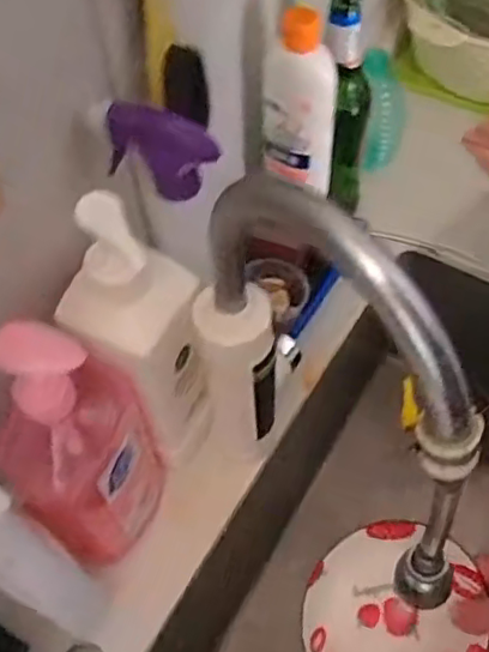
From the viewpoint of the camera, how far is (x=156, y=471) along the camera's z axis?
1.941 feet

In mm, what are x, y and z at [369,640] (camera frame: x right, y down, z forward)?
(103, 261, 557)

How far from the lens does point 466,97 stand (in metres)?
0.89

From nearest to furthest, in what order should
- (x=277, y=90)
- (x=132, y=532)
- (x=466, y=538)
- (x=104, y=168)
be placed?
(x=104, y=168)
(x=132, y=532)
(x=277, y=90)
(x=466, y=538)

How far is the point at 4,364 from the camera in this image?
0.40m

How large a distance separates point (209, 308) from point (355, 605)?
11.17 inches

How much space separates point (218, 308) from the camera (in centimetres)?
47.3

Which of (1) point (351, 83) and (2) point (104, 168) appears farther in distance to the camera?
(1) point (351, 83)

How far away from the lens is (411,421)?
0.34 m

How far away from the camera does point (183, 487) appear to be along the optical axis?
0.63 metres

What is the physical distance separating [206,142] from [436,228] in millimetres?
396

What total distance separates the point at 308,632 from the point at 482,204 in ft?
1.66

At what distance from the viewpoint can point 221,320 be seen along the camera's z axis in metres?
0.48

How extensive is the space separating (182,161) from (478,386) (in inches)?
20.71

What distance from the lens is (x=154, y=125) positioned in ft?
1.47

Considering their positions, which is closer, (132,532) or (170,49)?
(170,49)

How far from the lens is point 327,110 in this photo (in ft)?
2.08

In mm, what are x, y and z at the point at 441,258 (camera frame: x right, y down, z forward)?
(218, -74, 767)

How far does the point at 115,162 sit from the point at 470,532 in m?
0.67

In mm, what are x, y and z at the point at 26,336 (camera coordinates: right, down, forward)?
(-121, 7, 399)

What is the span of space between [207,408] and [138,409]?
0.327ft

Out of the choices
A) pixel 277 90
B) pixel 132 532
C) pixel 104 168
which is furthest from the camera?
pixel 277 90

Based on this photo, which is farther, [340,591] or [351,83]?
[351,83]
